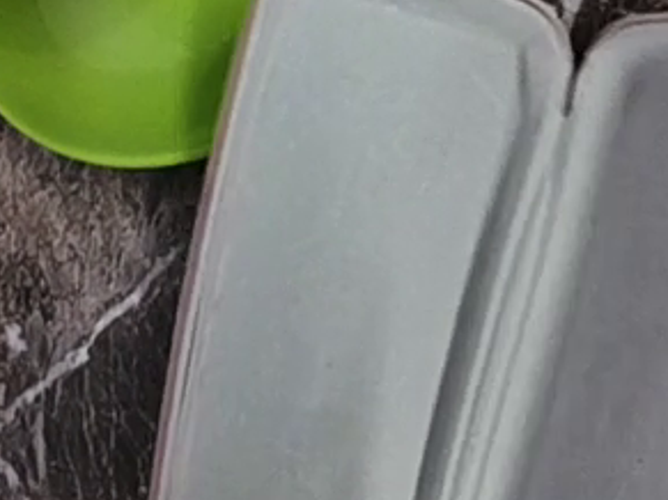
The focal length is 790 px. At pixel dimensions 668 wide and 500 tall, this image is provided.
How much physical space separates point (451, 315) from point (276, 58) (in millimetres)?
64

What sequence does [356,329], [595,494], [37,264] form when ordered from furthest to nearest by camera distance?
[37,264]
[356,329]
[595,494]

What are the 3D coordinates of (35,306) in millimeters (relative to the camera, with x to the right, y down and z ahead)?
(-86, 16, 215)

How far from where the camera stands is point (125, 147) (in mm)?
186

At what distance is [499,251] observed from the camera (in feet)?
0.53

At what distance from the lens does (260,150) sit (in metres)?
0.15

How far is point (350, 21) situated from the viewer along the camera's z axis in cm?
15.0

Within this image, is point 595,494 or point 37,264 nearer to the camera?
point 595,494

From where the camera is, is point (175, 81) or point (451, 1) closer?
point (451, 1)

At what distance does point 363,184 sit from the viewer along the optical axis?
0.509ft

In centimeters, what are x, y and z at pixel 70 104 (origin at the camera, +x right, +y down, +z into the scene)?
(-6.9, -3.7, 19.6)

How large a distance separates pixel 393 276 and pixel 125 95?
87 mm

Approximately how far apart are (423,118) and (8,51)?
120 millimetres

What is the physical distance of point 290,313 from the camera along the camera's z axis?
6.08 inches

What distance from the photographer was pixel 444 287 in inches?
6.40

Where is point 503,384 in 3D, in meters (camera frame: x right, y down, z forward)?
(0.036, 0.029, 0.163)

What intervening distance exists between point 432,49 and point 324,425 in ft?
0.26

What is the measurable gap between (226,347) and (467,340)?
0.167 feet

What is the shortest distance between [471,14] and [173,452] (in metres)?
0.11

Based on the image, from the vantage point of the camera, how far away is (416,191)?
0.518 feet

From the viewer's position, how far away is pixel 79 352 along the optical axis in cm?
21.1

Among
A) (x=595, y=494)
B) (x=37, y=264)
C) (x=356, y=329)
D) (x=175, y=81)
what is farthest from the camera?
(x=37, y=264)
